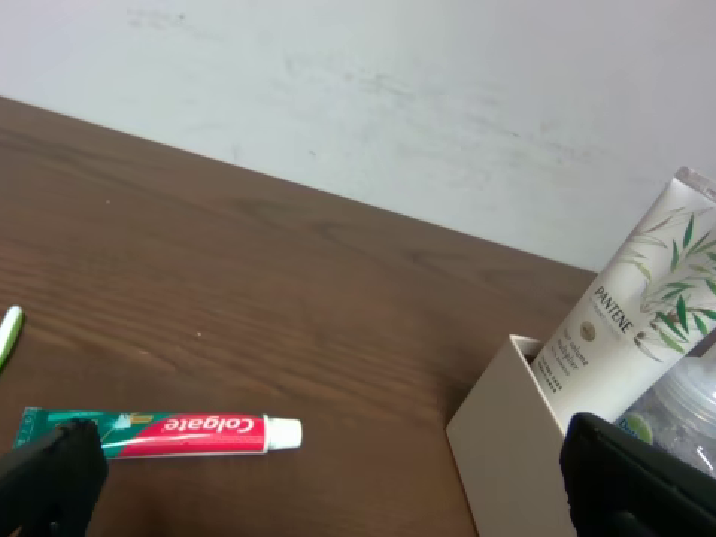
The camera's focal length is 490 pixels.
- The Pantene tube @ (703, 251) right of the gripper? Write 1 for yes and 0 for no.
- 1
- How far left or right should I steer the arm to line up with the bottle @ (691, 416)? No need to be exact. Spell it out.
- eighteen centimetres right
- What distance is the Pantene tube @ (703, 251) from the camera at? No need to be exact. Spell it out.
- twenty-one centimetres
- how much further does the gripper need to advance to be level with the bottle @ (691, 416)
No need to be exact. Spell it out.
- eleven centimetres
